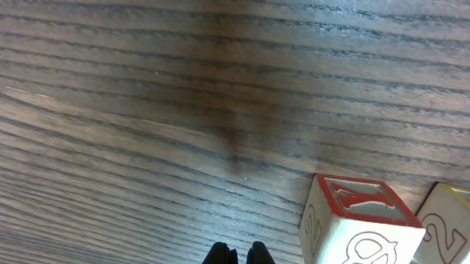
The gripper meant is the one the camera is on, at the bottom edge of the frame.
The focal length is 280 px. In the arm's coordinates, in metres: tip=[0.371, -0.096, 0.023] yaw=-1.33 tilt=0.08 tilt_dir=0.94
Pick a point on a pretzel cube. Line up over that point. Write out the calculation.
Pretzel cube: pixel (357, 235)
Going straight down, the gripper lands at: (233, 207)
Error right in the image ≈ 0.042 m
Error up in the image ≈ 0.011 m (measured parallel to the ground, though from here the point appears below the landing spot)
Image right, in the arm's axes = (cos(yaw), sin(yaw)) = (cos(-1.33), sin(-1.33)) = (0.238, -0.971)
Image up, in the arm's axes = (-sin(yaw), cos(yaw)) = (0.971, 0.238)
Move = error right × image right + error up × image up = 0.042 × (0.238, -0.971) + 0.011 × (0.971, 0.238) = (0.021, -0.038) m
Target = tip + move = (0.371, -0.096) + (0.021, -0.038) = (0.392, -0.134) m
Length of the move = √(0.021² + (-0.038)²) = 0.043 m
Lined up before the move (within 0.02 m)? 0.043 ≥ 0.02, so no
